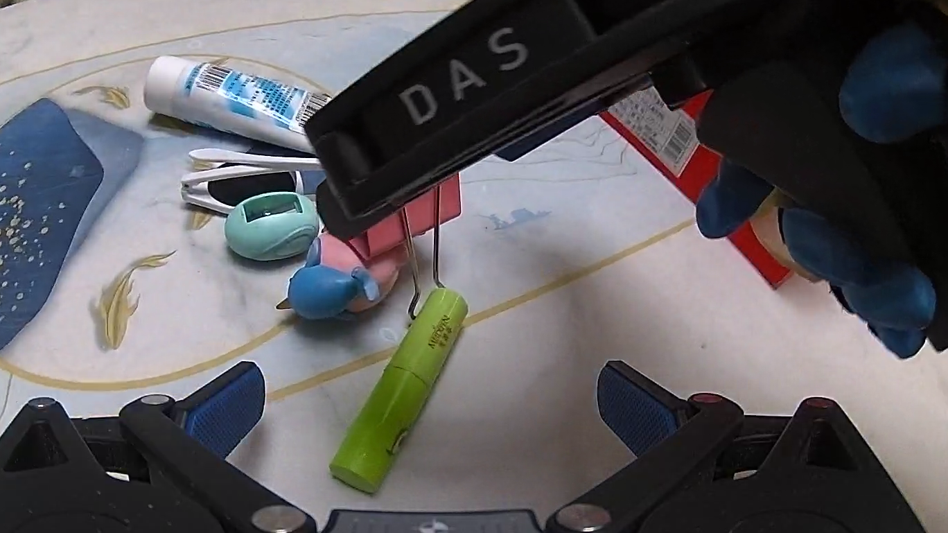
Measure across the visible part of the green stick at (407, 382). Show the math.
True size ≈ 1.9 cm
Edge pixels: (383, 370), (431, 394)
Size in pixels = √((431 - 383)² + (394 - 370)²) = 54 px
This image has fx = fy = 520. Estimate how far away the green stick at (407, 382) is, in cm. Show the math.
Depth = focal length · true size / size in pixels = 520 · 1.9 / 54 = 18.3 cm
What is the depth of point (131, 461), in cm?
7.6
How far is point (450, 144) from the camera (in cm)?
8.3
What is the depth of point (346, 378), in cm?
18.7
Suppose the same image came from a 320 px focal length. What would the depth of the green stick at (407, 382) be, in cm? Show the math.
Depth = focal length · true size / size in pixels = 320 · 1.9 / 54 = 11.3 cm
